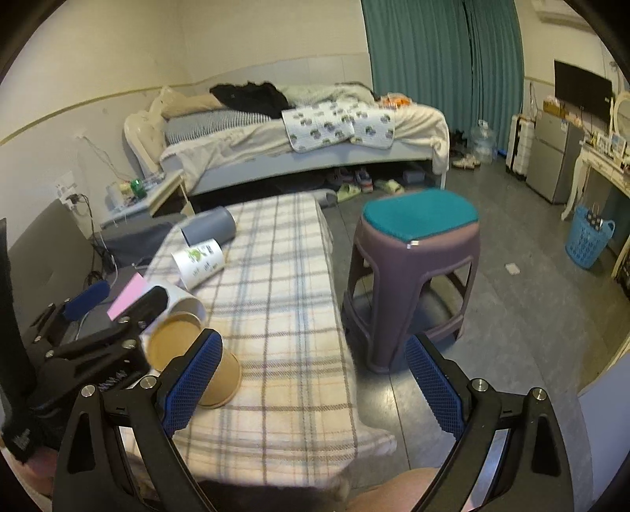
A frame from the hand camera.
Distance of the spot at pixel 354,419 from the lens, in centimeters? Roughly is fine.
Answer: 21 centimeters
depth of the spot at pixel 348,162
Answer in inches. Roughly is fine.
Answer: 56 inches
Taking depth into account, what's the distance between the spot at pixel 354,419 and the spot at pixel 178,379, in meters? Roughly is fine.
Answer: 0.20 meters
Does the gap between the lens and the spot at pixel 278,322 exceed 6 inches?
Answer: yes
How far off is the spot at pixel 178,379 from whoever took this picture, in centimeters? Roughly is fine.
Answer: 7 centimeters
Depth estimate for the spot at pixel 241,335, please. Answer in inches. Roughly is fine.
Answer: 12 inches
